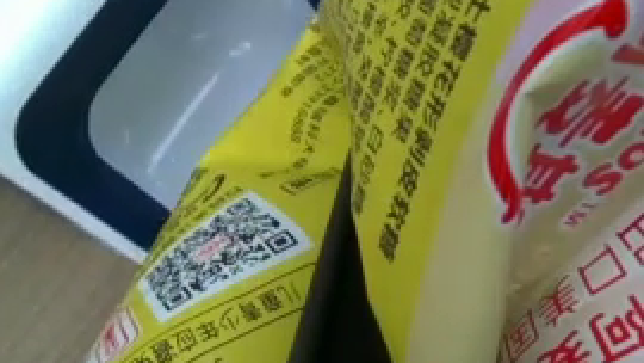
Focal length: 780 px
Of point (x=75, y=333) and the scanner @ (x=79, y=32), which has the smaller depth? Use a full sentence.
Comparing point (x=75, y=333) and the scanner @ (x=79, y=32), the smaller distance from the camera belongs to the scanner @ (x=79, y=32).
distance camera point (x=46, y=165)
Tell me briefly.
Point (x=46, y=165) lies at roughly 158 mm from the camera.
distance camera point (x=146, y=20)
Tell me briefly.
The depth of point (x=146, y=20) is 161 mm.
How far would I have to move to get from point (x=46, y=165) to the scanner @ (x=79, y=32) in a straight line? Use a full sentence.
The 3D distance between point (x=46, y=165) and the scanner @ (x=79, y=32) comes to 28 mm.
What is the depth value of point (x=122, y=237)? Tell me briefly.
The depth at point (x=122, y=237) is 178 mm.
